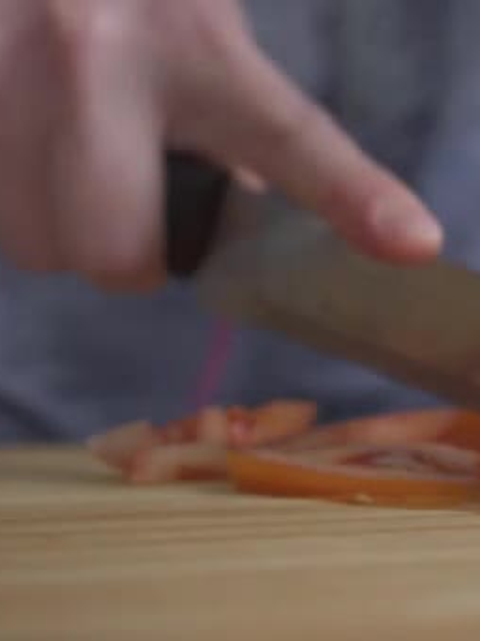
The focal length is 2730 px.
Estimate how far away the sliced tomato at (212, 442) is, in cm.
57.9
